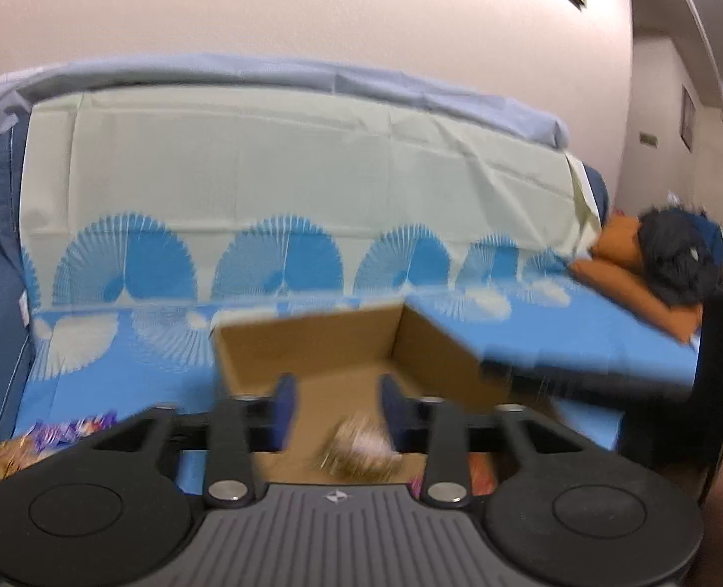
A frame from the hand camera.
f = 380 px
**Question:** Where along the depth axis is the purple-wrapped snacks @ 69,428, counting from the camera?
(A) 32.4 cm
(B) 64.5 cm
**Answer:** A

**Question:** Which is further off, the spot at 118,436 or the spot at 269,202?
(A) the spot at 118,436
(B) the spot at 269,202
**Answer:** B

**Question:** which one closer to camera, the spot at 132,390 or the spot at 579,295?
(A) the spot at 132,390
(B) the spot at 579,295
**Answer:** A

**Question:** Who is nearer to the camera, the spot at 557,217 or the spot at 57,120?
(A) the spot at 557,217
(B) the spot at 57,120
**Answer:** B

